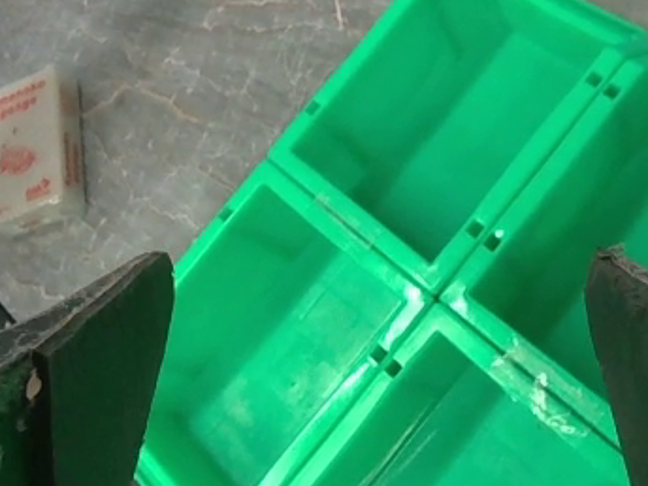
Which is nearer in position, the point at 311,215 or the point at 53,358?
the point at 53,358

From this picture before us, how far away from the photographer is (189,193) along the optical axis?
0.497 m

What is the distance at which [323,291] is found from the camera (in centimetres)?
43.6

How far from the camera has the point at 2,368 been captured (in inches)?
3.69

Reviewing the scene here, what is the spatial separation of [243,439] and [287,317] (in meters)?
0.072

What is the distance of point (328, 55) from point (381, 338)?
0.739 feet

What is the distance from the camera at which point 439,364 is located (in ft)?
1.152

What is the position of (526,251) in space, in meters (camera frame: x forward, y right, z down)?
(0.344, 0.096, 0.004)

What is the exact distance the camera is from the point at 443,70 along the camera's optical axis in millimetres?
425

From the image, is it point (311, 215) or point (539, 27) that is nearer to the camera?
point (311, 215)

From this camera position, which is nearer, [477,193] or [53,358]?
[53,358]

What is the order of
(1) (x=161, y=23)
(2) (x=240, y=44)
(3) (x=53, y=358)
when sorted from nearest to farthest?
1. (3) (x=53, y=358)
2. (2) (x=240, y=44)
3. (1) (x=161, y=23)

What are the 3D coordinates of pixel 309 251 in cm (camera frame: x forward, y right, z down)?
(43.4, -0.8, 0.4)

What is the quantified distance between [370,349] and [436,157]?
0.470ft

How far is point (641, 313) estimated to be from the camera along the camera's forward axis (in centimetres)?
11.8

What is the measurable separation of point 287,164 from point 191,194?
0.138 metres

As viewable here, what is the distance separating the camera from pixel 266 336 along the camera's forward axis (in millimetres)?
442

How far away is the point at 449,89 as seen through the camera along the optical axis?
431 millimetres

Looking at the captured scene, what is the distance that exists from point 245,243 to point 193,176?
119mm

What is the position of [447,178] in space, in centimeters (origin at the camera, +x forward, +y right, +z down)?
(42.2, 7.2, -3.8)

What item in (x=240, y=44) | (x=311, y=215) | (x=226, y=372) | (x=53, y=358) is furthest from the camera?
(x=240, y=44)

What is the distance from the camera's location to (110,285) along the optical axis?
127 mm

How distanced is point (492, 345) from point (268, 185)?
0.139 m
